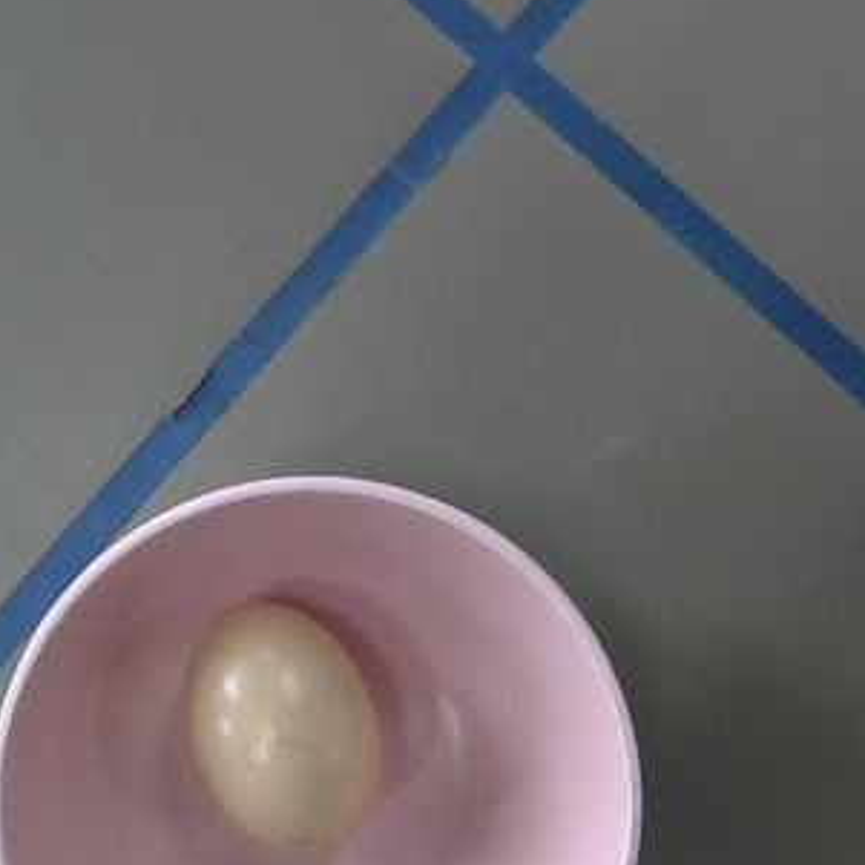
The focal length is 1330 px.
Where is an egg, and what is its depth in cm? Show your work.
Position in the image: (280, 705)
Opposite edges: (284, 604), (284, 846)
Size in the image = 846 - 604 = 242 px
Actual size ≈ 5.5 cm
Depth = focal length × actual size / size in the image = 1330 × 5.5 / 242 = 30.2 cm
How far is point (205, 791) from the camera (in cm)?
32.1
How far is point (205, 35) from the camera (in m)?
0.325
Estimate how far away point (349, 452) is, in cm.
32.7
